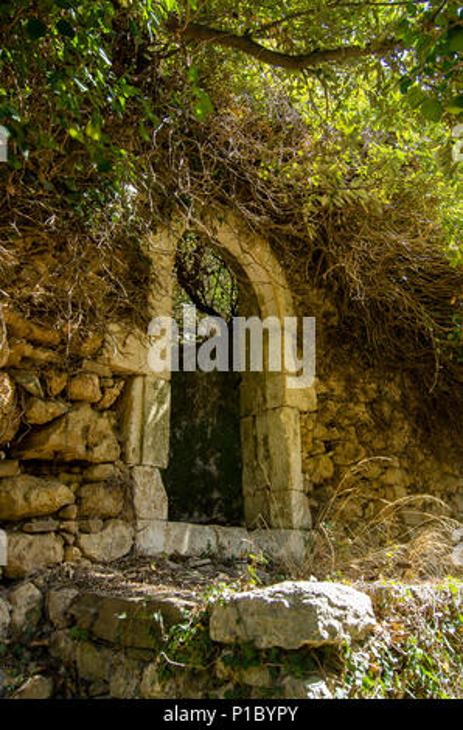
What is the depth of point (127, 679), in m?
2.107
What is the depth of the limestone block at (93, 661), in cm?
222.3
